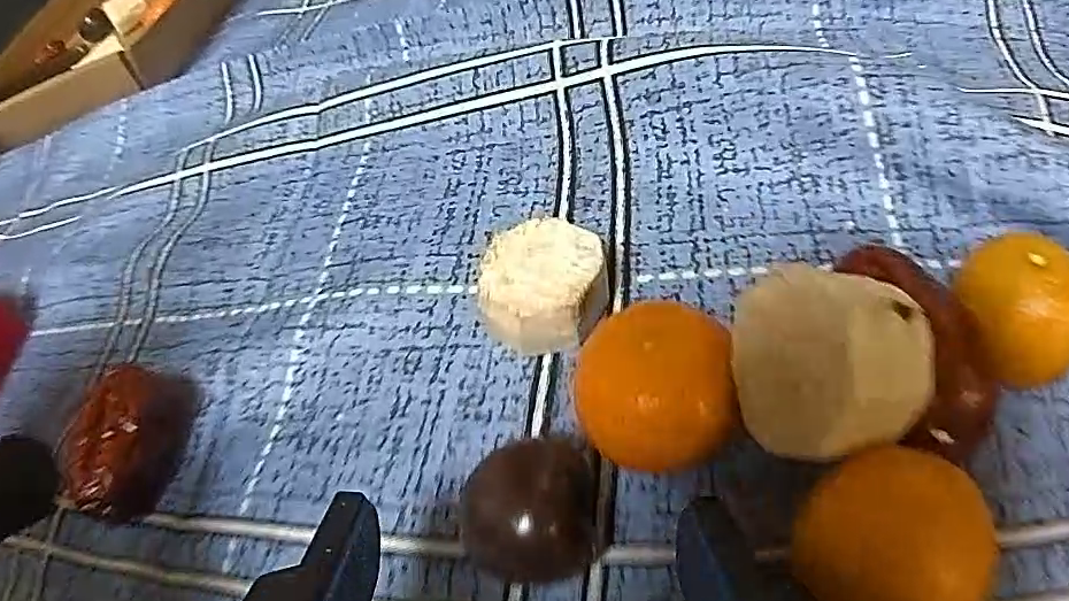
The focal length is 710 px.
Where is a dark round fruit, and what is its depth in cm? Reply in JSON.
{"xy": [528, 509], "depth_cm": 12.2}
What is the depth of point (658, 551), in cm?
13.0
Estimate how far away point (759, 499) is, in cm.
13.0
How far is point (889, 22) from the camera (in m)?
0.204
